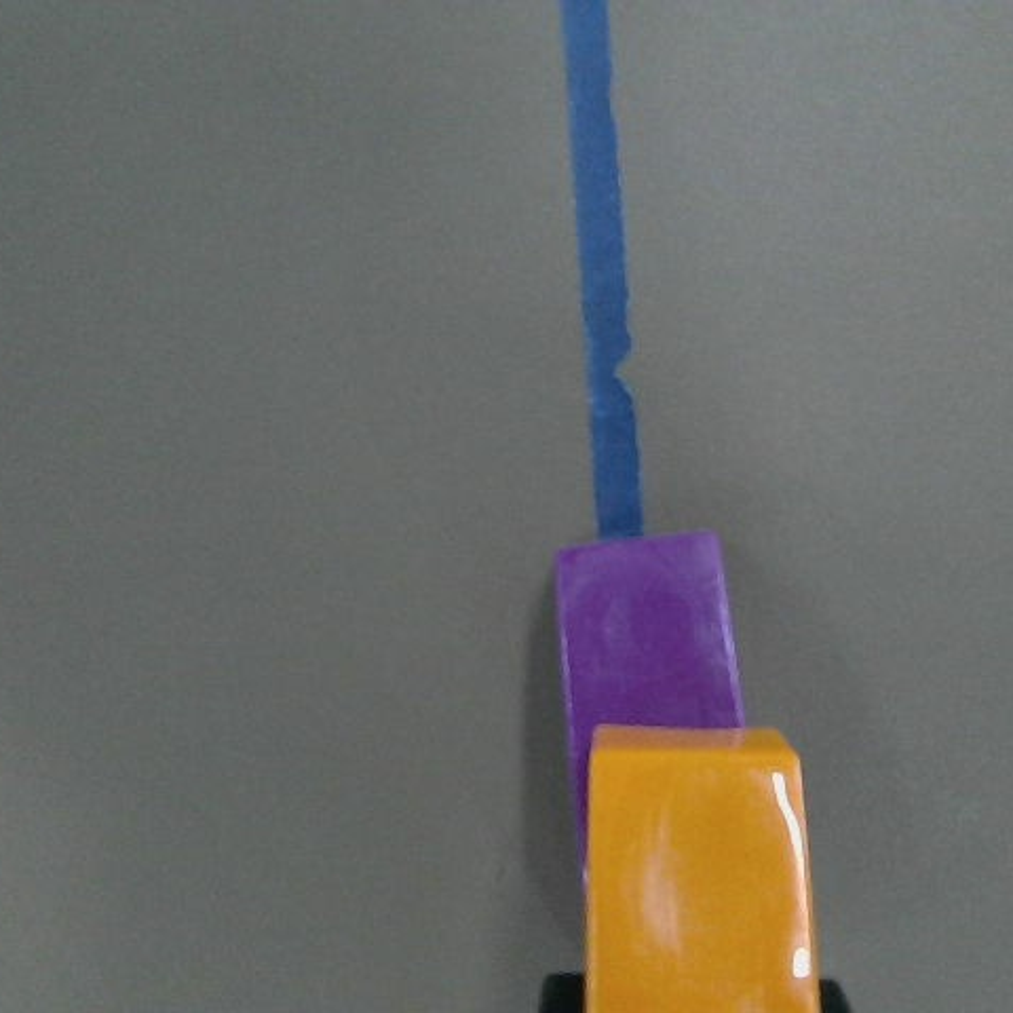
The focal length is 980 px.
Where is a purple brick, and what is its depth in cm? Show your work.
Position in the image: (644, 621)
Edges: (566, 704), (738, 686)
Size in pixels = √((738 − 566)² + (704 − 686)²) = 173 px
Actual size ≈ 3.2 cm
Depth = focal length × actual size / size in pixels = 980 × 3.2 / 173 = 18.1 cm
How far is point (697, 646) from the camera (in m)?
0.181
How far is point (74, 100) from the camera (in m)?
0.202
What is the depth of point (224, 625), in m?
0.199
